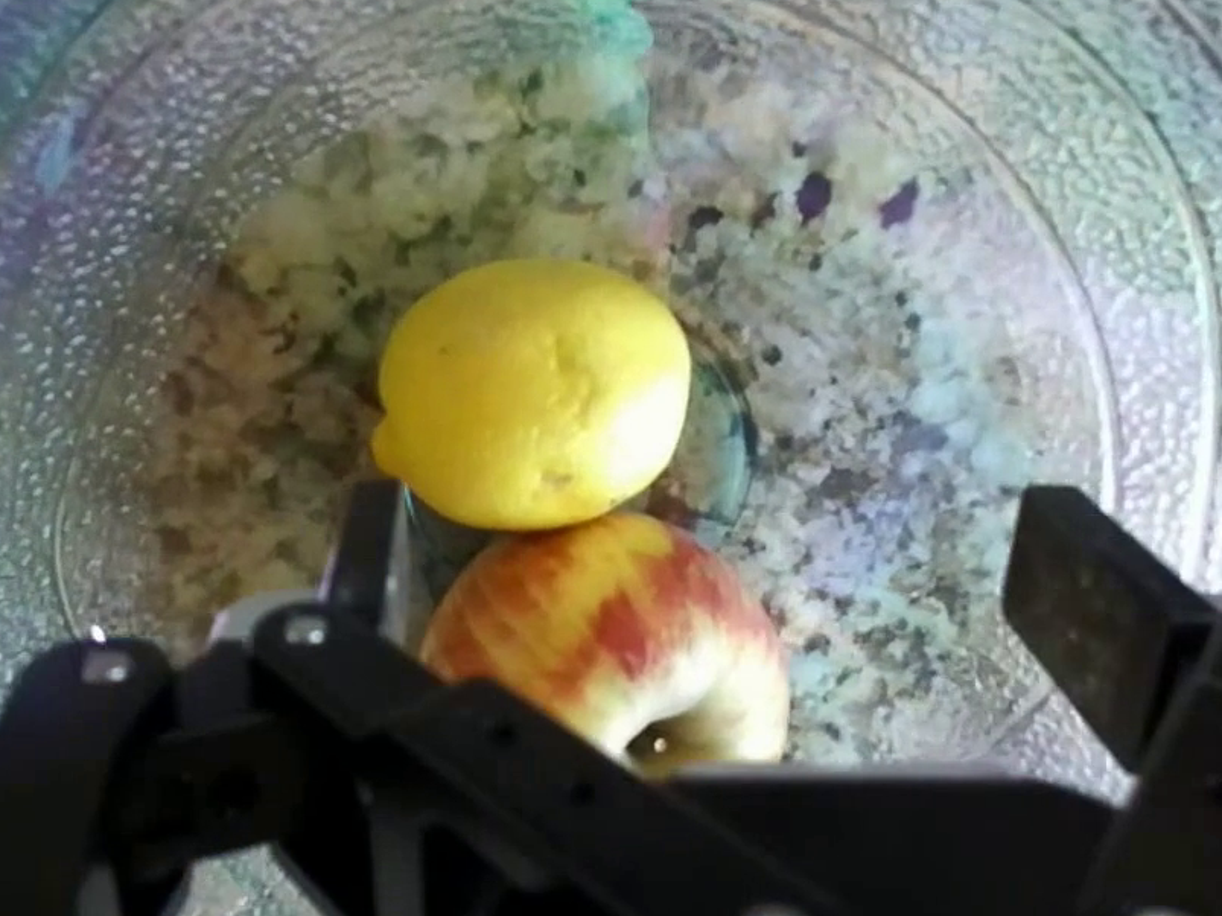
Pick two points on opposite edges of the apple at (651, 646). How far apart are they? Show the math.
Physical span: about 7.4 cm
Edge pixels: (472, 562), (789, 711)
Apparent span = sqrt((789 - 472)^2 + (711 - 562)^2) = 350 px
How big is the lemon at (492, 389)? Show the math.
Physical span: about 6.4 cm
Edge pixels: (379, 377), (686, 411)
Apparent span = sqrt((686 - 379)^2 + (411 - 377)^2) = 309 px
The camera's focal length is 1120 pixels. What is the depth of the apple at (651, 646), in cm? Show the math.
Distance from the camera = focal length * physical span / apparent span = 1120 * 7.4 / 350 = 23.7 cm
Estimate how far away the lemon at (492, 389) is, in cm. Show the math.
Distance from the camera = focal length * physical span / apparent span = 1120 * 6.4 / 309 = 23.2 cm
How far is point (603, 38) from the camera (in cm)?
25.0
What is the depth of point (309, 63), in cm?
20.4
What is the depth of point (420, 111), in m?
0.252
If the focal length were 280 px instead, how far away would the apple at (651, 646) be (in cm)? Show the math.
Distance from the camera = focal length * physical span / apparent span = 280 * 7.4 / 350 = 5.9 cm
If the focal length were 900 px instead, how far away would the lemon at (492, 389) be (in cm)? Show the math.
Distance from the camera = focal length * physical span / apparent span = 900 * 6.4 / 309 = 18.6 cm
